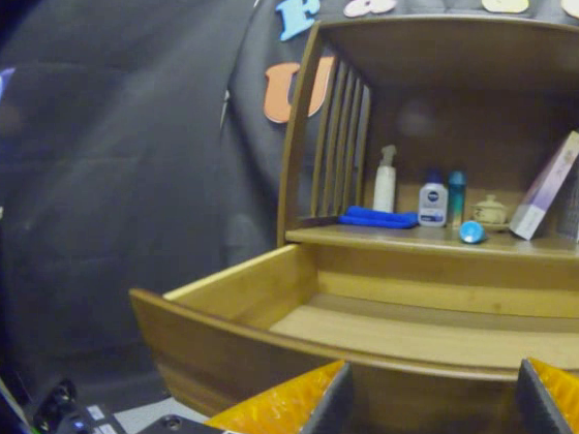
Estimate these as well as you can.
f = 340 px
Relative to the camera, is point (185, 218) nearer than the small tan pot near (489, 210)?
Nope.
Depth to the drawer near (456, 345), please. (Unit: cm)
33.9 cm.
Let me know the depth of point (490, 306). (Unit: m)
0.418 m.
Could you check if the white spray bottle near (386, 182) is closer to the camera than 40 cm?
Nope.
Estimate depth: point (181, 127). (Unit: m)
1.175 m.
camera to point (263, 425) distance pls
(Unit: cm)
9.3 cm.
